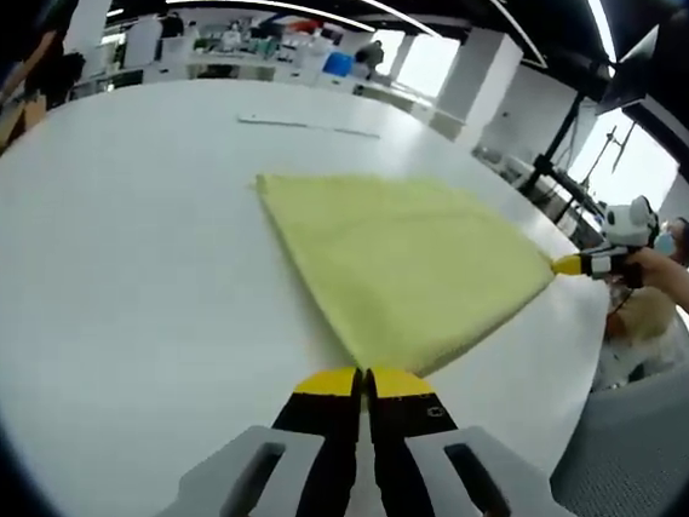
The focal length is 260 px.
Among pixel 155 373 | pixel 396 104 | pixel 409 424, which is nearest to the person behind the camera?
pixel 409 424

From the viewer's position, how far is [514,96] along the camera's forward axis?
11.342 ft

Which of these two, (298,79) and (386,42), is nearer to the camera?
(298,79)

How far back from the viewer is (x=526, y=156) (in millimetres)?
2838

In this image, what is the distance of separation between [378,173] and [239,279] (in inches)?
10.06

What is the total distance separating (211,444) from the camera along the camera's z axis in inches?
3.25

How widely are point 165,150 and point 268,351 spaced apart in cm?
28.7

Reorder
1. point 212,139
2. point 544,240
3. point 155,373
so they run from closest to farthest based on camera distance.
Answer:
point 155,373
point 212,139
point 544,240

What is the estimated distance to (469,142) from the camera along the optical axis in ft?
12.252

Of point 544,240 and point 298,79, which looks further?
point 298,79

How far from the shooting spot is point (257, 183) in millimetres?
240

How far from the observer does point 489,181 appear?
0.572 m

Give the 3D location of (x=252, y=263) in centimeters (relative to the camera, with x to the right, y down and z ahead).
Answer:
(-6.3, 0.3, 16.9)

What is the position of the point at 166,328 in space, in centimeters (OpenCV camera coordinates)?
(-10.1, 3.9, 11.5)

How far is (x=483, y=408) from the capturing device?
129mm

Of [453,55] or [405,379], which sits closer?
[405,379]

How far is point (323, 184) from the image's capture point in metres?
0.268

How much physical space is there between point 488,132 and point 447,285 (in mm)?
5329

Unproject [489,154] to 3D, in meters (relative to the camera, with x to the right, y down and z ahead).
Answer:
(1.883, -1.380, 2.795)

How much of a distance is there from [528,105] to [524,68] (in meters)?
0.899

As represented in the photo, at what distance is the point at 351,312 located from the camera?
0.505 ft

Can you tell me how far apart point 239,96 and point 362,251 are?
583 millimetres

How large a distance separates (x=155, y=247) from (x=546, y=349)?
35.0cm
